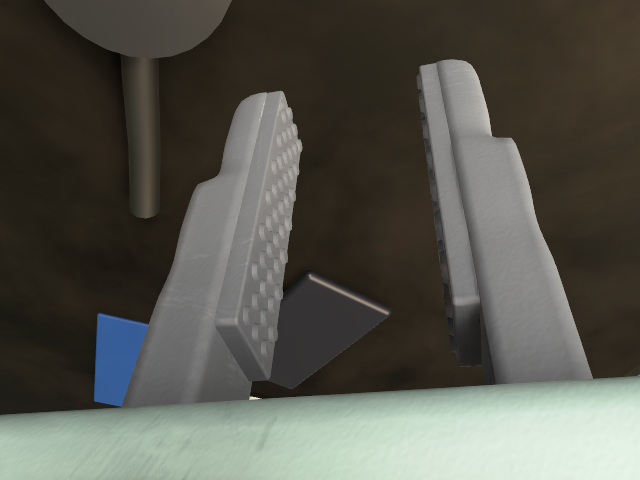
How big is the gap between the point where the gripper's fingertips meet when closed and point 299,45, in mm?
118

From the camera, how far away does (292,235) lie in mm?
321

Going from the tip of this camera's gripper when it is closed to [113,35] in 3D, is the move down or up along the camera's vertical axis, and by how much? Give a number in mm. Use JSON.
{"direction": "up", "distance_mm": 39}

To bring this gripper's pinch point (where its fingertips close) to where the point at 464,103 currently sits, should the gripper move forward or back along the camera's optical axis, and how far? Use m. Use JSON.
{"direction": "back", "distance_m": 0.034}

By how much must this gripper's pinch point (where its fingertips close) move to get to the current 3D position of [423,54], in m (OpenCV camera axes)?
(0.036, -0.041, 0.107)

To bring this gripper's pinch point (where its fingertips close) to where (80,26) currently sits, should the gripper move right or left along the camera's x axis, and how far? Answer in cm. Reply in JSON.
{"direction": "left", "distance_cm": 10.0}

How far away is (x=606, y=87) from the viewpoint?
0.792ft

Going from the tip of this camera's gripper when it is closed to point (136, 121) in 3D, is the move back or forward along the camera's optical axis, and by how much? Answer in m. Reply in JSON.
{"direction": "forward", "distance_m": 0.121}

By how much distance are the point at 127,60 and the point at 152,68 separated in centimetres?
1.0

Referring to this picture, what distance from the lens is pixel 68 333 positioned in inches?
16.19

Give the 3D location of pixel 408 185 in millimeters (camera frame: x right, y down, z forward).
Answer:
(47, -29, 288)

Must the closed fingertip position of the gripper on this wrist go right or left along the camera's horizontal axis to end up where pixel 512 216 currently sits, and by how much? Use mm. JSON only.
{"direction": "right", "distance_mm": 18}

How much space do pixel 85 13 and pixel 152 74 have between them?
0.119ft

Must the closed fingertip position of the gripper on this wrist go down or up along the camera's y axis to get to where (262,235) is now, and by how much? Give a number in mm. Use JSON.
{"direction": "down", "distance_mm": 39}

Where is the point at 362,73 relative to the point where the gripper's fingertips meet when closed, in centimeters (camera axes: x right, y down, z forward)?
(1.0, -3.5, 11.5)

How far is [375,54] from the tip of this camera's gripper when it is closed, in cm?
11.7

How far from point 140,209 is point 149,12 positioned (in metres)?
0.117

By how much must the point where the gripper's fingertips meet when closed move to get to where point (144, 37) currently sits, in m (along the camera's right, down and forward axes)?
(-0.076, -0.038, 0.081)

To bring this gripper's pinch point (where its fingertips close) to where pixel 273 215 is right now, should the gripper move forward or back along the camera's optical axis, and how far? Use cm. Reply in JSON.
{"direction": "back", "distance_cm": 3.3}

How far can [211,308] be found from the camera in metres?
0.074
